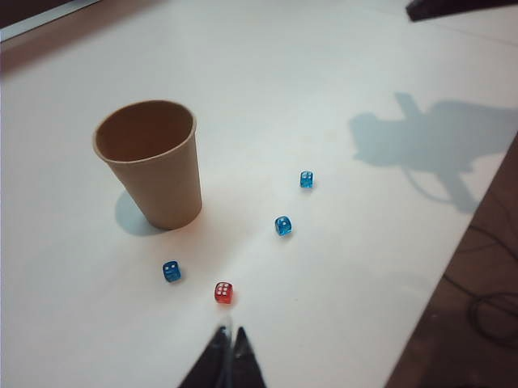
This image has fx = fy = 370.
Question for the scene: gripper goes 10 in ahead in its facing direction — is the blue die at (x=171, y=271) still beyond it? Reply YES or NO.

NO.

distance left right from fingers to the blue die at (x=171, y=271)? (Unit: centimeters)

6.6 cm to the left.

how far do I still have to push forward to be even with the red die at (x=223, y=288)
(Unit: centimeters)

14.2 cm.

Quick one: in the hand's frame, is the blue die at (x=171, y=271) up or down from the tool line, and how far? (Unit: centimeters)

11.2 cm down.

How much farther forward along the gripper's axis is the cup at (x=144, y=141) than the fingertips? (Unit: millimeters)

233 mm.

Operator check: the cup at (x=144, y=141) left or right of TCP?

Left.

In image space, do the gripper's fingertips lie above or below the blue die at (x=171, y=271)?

Below.

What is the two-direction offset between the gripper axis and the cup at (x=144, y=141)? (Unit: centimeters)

9.7 cm to the left / 3.3 cm down.

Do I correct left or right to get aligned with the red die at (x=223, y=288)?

Left.

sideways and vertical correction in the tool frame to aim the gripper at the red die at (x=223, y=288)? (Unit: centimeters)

2.4 cm to the left / 11.6 cm down.

